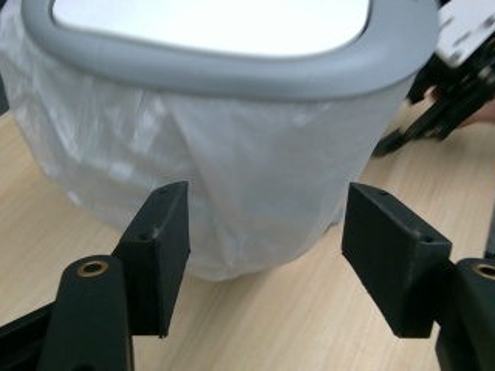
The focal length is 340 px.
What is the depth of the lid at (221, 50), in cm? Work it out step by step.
Actual span ~ 17.3 cm
Edge pixels: (44, 50), (433, 50)
Span in pixels = 433 - 44 = 389 px
Depth = focal length * actual span / span in pixels = 340 * 17.3 / 389 = 15.1 cm
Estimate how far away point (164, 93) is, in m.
0.14
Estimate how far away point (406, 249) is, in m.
0.07
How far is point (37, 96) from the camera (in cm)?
15.6
